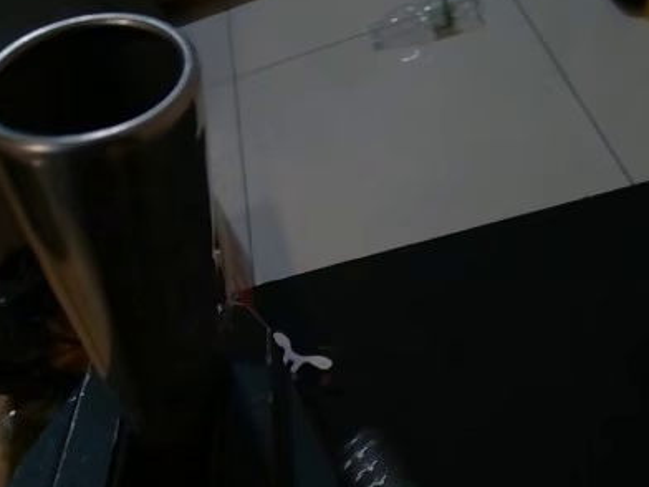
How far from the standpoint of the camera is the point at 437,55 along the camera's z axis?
1.202 meters

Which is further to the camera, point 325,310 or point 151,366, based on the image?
point 325,310

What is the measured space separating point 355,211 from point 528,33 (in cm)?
44.8

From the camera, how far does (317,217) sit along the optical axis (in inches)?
41.22

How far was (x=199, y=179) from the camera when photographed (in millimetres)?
64

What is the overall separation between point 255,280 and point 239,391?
93.0 centimetres

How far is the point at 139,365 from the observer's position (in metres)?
0.064

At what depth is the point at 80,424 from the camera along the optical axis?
0.236ft

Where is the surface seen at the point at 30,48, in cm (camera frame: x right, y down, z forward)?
(-2.9, -2.0, 6.4)

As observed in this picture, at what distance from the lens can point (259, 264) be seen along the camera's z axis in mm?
1016

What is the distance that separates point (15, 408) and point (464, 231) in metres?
0.632

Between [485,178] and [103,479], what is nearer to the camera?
[103,479]

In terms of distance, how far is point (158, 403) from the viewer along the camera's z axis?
0.223ft

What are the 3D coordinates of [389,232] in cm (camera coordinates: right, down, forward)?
(9.4, -1.6, 99.3)

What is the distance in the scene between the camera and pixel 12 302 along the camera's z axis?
0.709 meters

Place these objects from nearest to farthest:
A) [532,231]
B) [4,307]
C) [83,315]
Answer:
[83,315] < [4,307] < [532,231]

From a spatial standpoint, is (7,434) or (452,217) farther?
(452,217)

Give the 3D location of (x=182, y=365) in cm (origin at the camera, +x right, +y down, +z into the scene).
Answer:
(-1.4, 1.2, 6.6)

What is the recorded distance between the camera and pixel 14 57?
63 millimetres

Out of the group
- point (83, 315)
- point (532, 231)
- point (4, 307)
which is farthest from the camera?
point (532, 231)

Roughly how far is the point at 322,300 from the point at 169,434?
34.67 inches

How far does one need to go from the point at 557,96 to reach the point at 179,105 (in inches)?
43.10

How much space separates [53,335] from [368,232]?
0.476 metres
